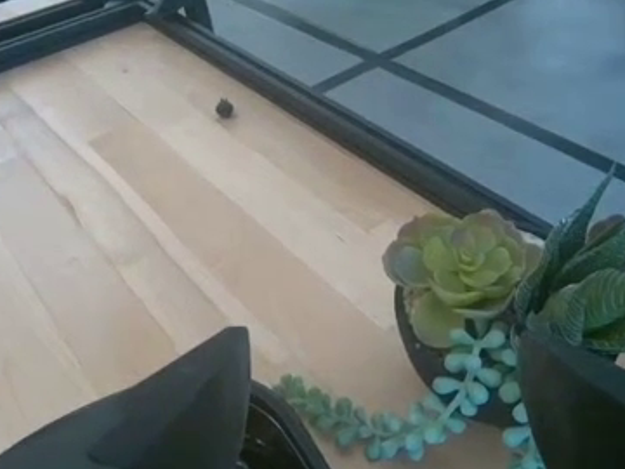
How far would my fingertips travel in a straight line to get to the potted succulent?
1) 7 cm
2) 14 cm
2)
